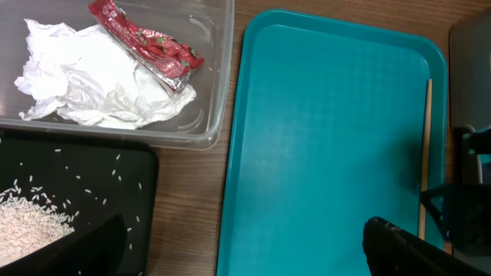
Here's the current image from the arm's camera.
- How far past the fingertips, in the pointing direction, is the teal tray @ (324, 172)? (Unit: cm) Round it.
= 21
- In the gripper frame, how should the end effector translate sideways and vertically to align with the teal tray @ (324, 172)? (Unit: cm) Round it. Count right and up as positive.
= 11, -12
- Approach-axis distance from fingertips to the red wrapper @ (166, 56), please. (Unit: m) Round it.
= 0.23
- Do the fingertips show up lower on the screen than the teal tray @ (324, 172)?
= yes
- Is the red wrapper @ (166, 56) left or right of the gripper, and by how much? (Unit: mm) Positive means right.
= -91
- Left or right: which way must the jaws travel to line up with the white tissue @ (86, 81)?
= left
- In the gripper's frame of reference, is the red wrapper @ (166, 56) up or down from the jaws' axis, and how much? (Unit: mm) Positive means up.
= 32
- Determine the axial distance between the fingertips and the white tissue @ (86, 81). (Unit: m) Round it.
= 0.21
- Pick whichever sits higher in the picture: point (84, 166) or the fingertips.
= point (84, 166)
